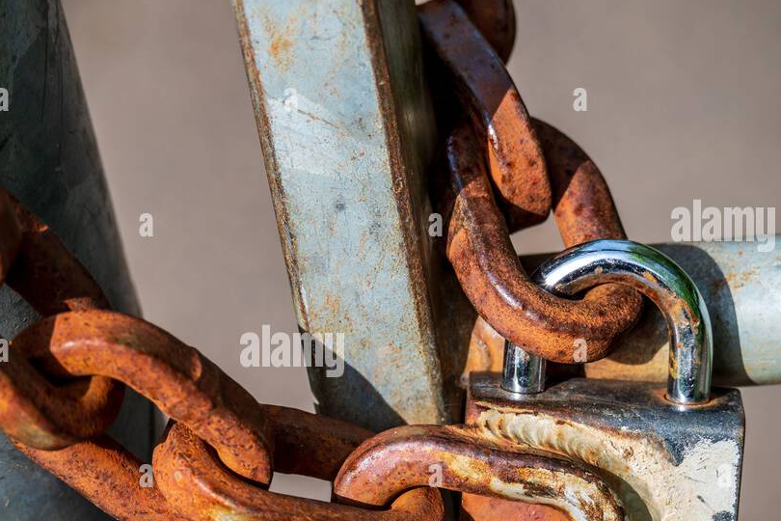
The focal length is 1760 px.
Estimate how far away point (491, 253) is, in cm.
38.5
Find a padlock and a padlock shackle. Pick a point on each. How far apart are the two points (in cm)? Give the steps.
Padlock: pixel (638, 457), depth ≈ 39.4 cm
Padlock shackle: pixel (652, 287), depth ≈ 38.3 cm
Gap in the image plane ≈ 3.7 cm
Depth gap = 39.4 - 38.3 = 1.1 cm
Distance = sqrt(gap in the image plane^2 + depth gap^2) = sqrt(3.7^2 + 1.1^2) = 3.9 cm
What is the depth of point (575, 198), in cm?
40.9
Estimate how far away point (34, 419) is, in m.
0.344
